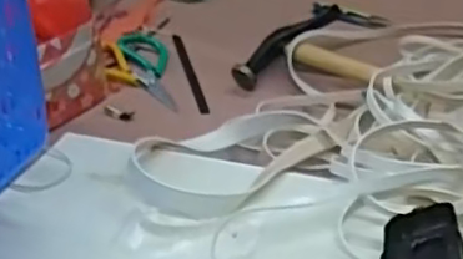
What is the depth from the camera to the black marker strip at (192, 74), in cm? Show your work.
Edges: (175, 34), (205, 114)
True span across the line of sight ≈ 11.0 cm
Apparent span = √((205 - 175)² + (114 - 34)²) = 85 px
Focal length ≈ 800 px
Distance = focal length · true span / apparent span = 800 · 11.0 / 85 = 103.5 cm
